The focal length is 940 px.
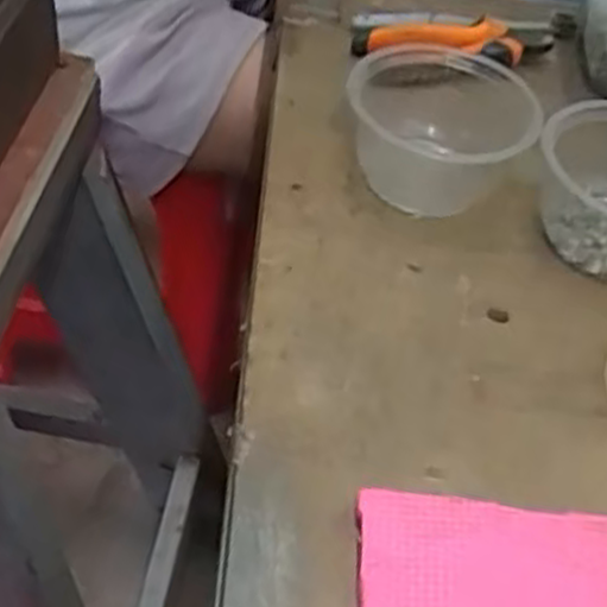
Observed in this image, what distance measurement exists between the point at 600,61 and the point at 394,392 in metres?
0.35

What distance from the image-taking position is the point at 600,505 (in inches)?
17.69

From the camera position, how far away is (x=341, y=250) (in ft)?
1.81

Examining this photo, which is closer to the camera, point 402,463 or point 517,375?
point 402,463

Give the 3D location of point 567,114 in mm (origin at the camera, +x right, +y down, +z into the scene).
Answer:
(159, -113, 572)

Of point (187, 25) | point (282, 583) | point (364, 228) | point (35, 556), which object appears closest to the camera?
point (282, 583)

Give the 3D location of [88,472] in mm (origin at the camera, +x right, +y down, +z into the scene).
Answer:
(-280, 220, 1215)

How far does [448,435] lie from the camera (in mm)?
471

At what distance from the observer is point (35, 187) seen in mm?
627

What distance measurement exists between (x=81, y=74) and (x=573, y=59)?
1.216ft

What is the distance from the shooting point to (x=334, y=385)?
482mm

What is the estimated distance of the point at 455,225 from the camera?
0.58m

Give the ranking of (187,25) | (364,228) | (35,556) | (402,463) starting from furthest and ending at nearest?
(187,25) → (35,556) → (364,228) → (402,463)

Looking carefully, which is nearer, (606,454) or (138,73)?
(606,454)

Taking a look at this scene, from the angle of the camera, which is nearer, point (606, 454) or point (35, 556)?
point (606, 454)

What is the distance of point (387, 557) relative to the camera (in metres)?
0.40

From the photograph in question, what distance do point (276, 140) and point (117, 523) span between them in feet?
2.53

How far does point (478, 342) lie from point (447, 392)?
43mm

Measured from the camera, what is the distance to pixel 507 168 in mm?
614

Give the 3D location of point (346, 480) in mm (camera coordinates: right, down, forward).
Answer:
(20, 84, 442)

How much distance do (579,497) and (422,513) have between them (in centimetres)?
8.9

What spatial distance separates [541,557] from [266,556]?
0.12 meters

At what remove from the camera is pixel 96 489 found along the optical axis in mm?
1223
